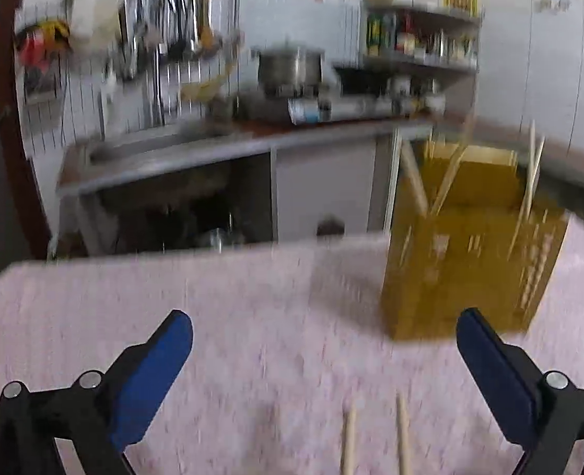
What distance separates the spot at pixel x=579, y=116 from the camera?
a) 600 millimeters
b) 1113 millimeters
b
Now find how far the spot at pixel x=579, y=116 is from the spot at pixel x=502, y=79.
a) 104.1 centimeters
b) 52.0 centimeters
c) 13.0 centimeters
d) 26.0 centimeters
b
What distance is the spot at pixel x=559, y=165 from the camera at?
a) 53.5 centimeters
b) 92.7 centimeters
b
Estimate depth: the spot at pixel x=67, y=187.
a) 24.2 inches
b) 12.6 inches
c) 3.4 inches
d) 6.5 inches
a
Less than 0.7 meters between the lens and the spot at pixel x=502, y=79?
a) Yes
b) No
b
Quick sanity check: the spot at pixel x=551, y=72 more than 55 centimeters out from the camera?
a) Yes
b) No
a
